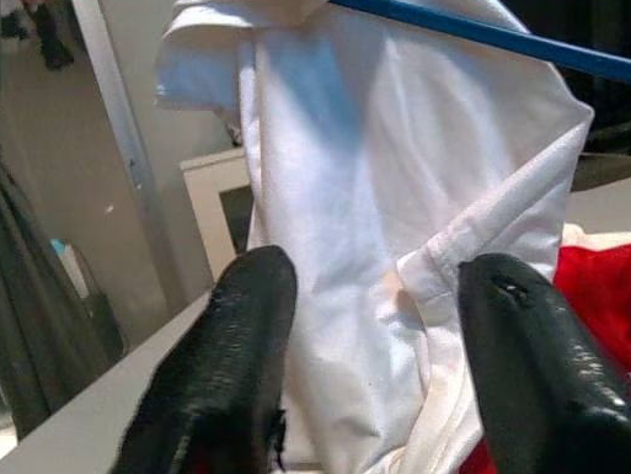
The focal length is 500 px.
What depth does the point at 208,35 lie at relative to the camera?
0.832ft

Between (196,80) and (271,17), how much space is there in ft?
0.185

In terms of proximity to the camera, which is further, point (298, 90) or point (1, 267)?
point (1, 267)

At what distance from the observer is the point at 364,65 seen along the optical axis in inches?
9.31

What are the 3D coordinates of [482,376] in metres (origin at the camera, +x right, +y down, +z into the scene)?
(0.028, 0.023, 0.080)

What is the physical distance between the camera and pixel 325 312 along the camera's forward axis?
9.71 inches

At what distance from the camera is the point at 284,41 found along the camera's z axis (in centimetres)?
24.2

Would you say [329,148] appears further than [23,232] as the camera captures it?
No

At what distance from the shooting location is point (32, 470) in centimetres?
39.6

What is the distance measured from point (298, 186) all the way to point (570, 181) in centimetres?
12.4

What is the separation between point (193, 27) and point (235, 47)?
2.2 centimetres

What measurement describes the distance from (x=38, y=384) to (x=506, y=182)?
1459 mm

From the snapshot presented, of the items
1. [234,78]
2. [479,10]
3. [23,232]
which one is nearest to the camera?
[479,10]

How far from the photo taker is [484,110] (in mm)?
220

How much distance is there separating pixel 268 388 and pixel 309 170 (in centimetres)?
18.7

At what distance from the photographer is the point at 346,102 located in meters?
0.244

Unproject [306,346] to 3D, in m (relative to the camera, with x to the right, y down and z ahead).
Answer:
(-0.004, 0.055, 0.249)

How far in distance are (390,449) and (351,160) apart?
0.473 feet

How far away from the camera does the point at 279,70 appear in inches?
9.58

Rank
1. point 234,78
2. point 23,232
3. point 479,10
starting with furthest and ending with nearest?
point 23,232, point 234,78, point 479,10

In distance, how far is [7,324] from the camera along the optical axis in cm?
129.7

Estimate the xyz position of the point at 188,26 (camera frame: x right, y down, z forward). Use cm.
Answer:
(-6.2, -10.4, 24.7)

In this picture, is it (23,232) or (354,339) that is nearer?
(354,339)
